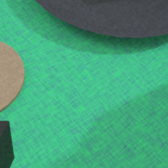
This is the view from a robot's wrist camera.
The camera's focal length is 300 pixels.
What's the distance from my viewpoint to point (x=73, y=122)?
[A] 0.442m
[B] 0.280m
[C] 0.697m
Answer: [B]
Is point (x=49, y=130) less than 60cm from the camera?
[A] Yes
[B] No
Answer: [A]
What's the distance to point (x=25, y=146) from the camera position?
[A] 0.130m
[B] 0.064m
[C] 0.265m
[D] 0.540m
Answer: [C]
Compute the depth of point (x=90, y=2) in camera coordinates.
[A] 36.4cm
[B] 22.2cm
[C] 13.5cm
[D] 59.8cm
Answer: [A]
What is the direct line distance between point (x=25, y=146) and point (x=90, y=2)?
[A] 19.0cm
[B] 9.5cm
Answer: [A]
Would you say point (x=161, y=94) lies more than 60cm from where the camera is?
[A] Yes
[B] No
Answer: [B]
